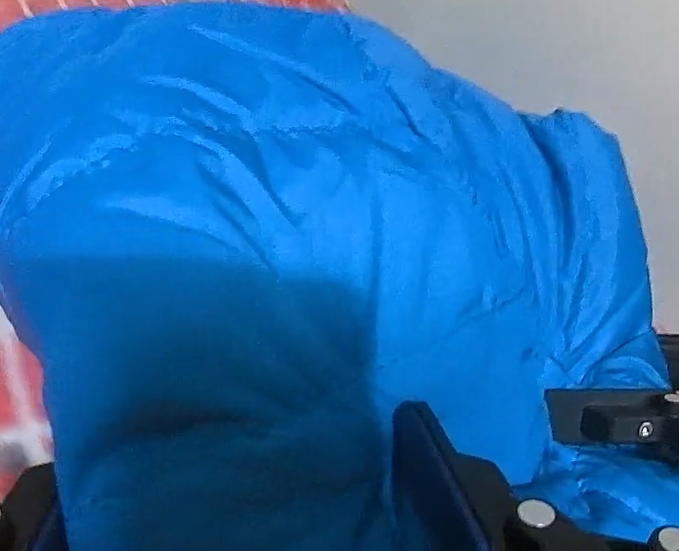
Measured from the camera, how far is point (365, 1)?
133.0 cm

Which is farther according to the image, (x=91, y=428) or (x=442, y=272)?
(x=442, y=272)

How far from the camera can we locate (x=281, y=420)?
0.317ft

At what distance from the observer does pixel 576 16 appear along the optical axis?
3.569 ft

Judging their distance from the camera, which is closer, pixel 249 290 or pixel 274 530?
pixel 274 530

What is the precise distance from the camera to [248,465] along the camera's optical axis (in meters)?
0.087

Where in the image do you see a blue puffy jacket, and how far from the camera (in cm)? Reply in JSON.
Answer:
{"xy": [300, 257], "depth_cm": 11.8}

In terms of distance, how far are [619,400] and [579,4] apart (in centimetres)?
126.0

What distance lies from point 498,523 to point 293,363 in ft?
0.172

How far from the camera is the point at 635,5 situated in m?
0.958

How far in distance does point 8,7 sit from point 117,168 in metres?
0.527

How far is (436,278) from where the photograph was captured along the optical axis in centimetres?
13.2

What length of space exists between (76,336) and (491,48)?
57.84 inches

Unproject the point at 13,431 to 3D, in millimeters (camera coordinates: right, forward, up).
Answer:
(-126, 167, -62)

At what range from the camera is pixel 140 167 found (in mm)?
109

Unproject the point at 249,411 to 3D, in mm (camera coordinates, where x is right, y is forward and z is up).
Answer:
(-17, 94, -26)

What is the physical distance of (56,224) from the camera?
0.326ft

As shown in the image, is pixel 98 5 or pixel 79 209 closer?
pixel 79 209
